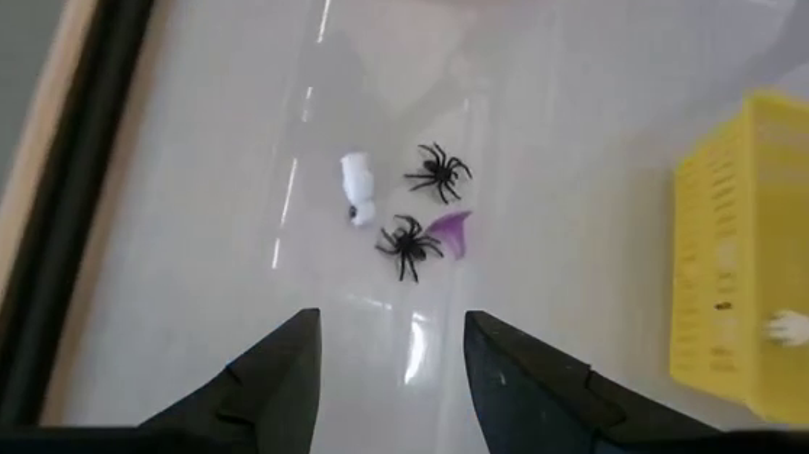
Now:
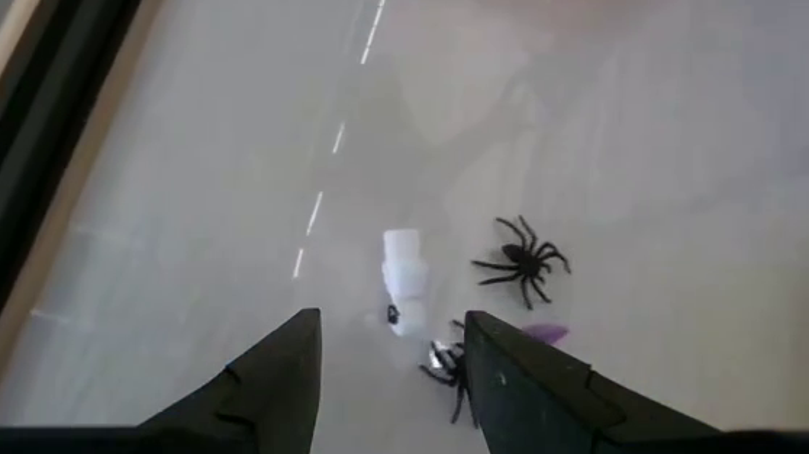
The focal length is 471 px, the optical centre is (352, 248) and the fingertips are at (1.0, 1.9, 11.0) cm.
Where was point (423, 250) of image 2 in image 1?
[370, 165]
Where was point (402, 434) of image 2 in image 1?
[366, 289]
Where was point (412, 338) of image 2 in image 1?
[367, 226]
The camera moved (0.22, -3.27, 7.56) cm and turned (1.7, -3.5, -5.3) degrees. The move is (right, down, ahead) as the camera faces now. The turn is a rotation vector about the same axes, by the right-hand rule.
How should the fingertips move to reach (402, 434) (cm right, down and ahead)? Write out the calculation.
Match in image 1: (366, 289)
Lens distortion: small
Without the rotation = (366, 289) rotated by (-1.7, 3.5, 5.3) degrees = (390, 306)
Parallax in y = 306 - 434 = -128 px
Pixels from centre = 306 - 248 = 58 px
Depth = (focal length * move down - pixels from centre * move ahead) / parallax = (471 * (-3.27) - 58 * 7.56) / (-128) = (-1540.17 - 438.48) / (-128) = -1978.65 / (-128) = 15.5 cm
Right of the camera = (x - centre x) * depth / focal length = (402 - 352) * 15.5 / 471 = 1.6 cm
Down from the camera = (y - centre y) * depth / focal length = (434 - 248) * 15.5 / 471 = 6.1 cm
From the fingertips = (right, down, depth) - fingertips = (1.6, 6.1, 15.5) - (1.0, 1.9, 11.0) = (0.6, 4.2, 4.5) cm
Would the fingertips close on that exact spot? no
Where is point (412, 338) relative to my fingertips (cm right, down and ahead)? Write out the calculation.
Match in image 1: (367, 226)
Lens distortion: small
Without the rotation = (367, 226) rotated by (-1.7, 3.5, 5.3) degrees = (397, 243)
Parallax in y = 243 - 338 = -95 px
Pixels from centre = 243 - 248 = -5 px
Depth = (focal length * move down - pixels from centre * move ahead) / parallax = (471 * (-3.27) - (-5) * 7.56) / (-95) = (-1540.17 - (-37.8)) / (-95) = -1502.37 / (-95) = 15.8 cm
Right of the camera = (x - centre x) * depth / focal length = (412 - 352) * 15.8 / 471 = 2.0 cm
Down from the camera = (y - centre y) * depth / focal length = (338 - 248) * 15.8 / 471 = 3.0 cm
From the fingertips = (right, down, depth) - fingertips = (2.0, 3.0, 15.8) - (1.0, 1.9, 11.0) = (1.0, 1.1, 4.8) cm
Would the fingertips close on that exact spot? no
